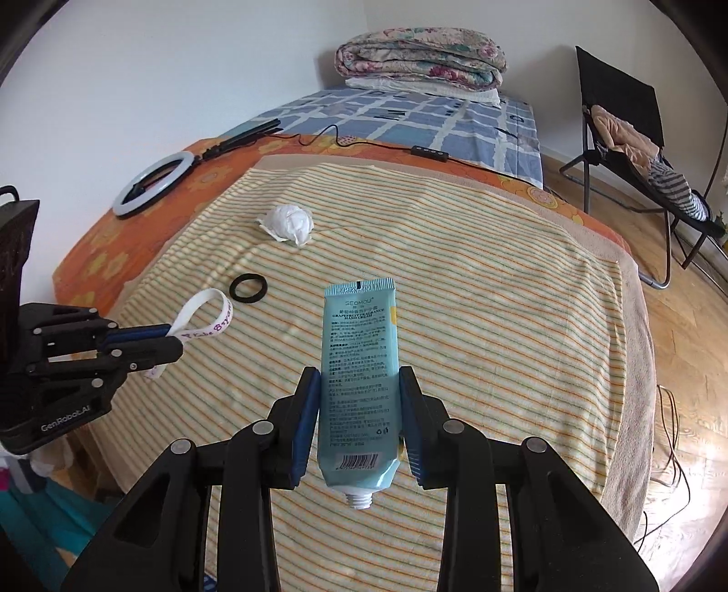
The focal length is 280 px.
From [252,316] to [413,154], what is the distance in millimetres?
401

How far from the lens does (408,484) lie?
0.528 feet

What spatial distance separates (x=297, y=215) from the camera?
0.922 ft

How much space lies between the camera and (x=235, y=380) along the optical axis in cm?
21.2

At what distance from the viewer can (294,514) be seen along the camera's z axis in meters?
0.15

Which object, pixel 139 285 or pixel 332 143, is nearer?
pixel 139 285

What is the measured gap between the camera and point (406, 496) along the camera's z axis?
0.510 ft

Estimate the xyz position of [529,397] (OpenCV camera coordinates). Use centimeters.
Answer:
(14.0, 7.7, 18.8)

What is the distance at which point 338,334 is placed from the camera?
12.8 centimetres

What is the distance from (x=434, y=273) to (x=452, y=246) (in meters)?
0.05

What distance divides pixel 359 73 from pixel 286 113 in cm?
45.7

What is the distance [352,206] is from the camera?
1.092 feet

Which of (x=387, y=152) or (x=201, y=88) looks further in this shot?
(x=201, y=88)

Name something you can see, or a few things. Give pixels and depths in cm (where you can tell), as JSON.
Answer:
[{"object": "tissue", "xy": [288, 223], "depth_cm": 27.8}, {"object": "pale blue hand-cream tube", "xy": [359, 364], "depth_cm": 11.7}, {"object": "hair tie", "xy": [248, 288]}]

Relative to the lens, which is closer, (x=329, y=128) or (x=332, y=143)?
(x=332, y=143)

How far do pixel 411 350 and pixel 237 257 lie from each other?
0.701 feet

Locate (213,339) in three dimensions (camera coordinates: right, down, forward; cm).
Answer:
(-13.6, 3.5, 23.7)

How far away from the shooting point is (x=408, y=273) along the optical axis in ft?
0.88
